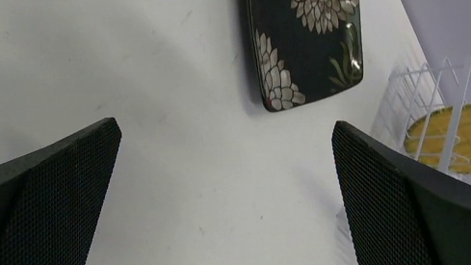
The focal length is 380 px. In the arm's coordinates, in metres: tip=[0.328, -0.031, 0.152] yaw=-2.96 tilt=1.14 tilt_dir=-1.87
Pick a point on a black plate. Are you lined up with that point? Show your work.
Black plate: pixel (307, 3)
Going straight down, the gripper lands at: (79, 115)
Error right in the picture ≈ 0.239 m
Error up in the picture ≈ 0.120 m
Picture right, in the arm's axes = (cos(yaw), sin(yaw)) = (cos(-2.96), sin(-2.96)) = (-0.984, -0.181)
Picture up, in the arm's axes = (-sin(yaw), cos(yaw)) = (0.181, -0.984)
Move = error right × picture right + error up × picture up = 0.239 × (-0.984, -0.181) + 0.120 × (0.181, -0.984) = (-0.213, -0.161) m
Goal = tip + move = (0.328, -0.031) + (-0.213, -0.161) = (0.115, -0.192) m
Distance to move = √((-0.213)² + (-0.161)²) = 0.267 m
Lined up (within 0.02 m)? 0.267 ≥ 0.02, so no
